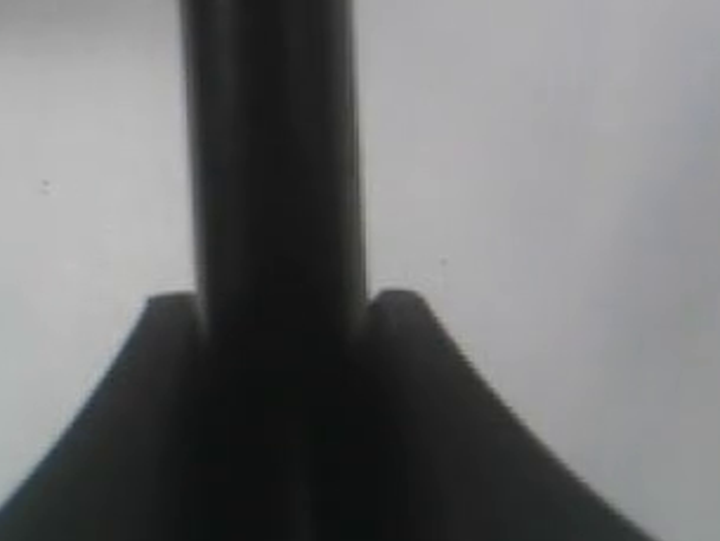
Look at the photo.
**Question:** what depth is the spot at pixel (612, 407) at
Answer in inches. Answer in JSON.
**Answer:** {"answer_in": 9.3}

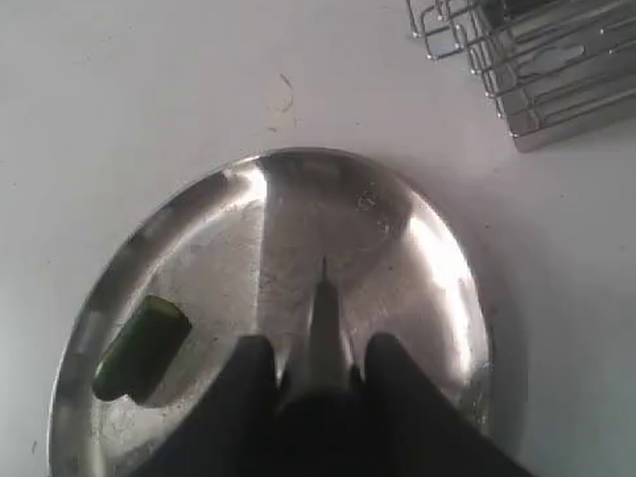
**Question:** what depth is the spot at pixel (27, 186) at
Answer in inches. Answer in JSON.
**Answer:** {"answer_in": 21.1}

